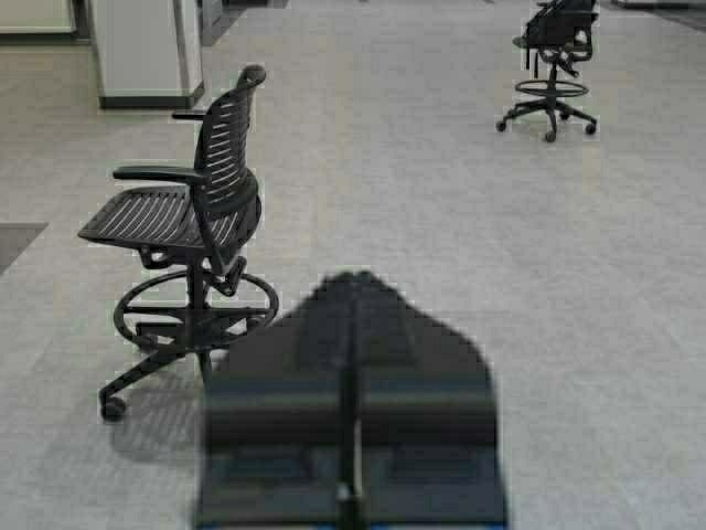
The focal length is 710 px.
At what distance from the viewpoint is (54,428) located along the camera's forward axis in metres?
1.922

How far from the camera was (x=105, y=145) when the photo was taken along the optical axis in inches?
161.69

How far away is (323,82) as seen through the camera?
5555mm

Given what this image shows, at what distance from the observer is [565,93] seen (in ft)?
14.521

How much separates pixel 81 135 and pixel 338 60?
2665mm

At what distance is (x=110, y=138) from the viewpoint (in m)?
4.227

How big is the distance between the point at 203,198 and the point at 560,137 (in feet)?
10.410

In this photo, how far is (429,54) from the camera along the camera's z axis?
658.9 cm

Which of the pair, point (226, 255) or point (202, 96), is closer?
point (226, 255)

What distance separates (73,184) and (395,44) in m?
4.268

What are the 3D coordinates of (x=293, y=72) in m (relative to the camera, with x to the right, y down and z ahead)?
(-0.689, -1.466, 5.898)

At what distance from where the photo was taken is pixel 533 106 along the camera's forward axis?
177.39 inches

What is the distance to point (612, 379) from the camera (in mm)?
2142

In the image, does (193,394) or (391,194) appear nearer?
(193,394)

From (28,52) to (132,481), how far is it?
5.991 meters

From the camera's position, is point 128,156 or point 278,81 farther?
point 278,81

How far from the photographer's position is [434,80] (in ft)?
18.649

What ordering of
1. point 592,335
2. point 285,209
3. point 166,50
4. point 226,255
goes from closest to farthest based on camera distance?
point 226,255
point 592,335
point 285,209
point 166,50

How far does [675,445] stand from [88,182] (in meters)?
2.906

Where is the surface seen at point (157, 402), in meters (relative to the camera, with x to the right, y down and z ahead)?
(-0.623, 0.429, 2.033)

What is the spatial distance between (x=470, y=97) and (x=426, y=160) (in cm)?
145.3

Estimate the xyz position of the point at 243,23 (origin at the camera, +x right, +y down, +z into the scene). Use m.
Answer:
(-1.526, -2.579, 8.146)

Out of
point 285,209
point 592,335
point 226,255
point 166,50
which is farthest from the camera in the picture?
point 166,50
